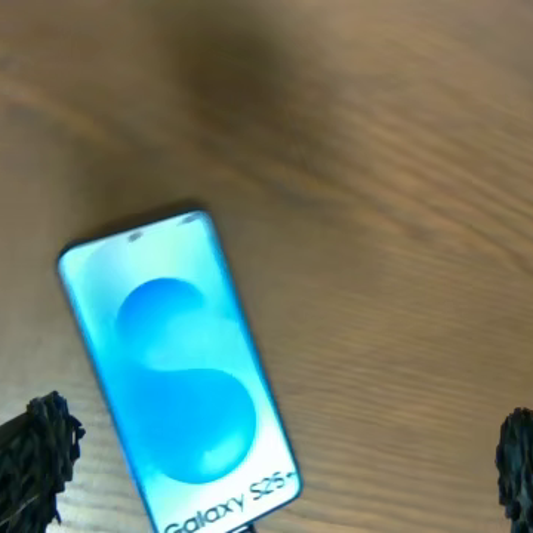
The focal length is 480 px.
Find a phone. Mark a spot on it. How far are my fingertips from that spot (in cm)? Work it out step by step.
Where the fingertips would meet: at (281, 437), depth ~ 9.5 cm
Phone: at (145, 276), depth ~ 23.2 cm
Forward = object depth - fingertip depth = 23.2 - 9.5 = 13.7 cm
Right of the fingertips ~ -6.7 cm
Down from the fingertips ~ -2.9 cm
Total distance = sqrt(forward**2 + right**2 + down**2) = sqrt(13.7**2 + (-6.7)**2 + (-2.9)**2) = 15.5 cm
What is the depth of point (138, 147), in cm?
24.5
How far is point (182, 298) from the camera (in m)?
0.24
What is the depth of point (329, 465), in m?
0.26
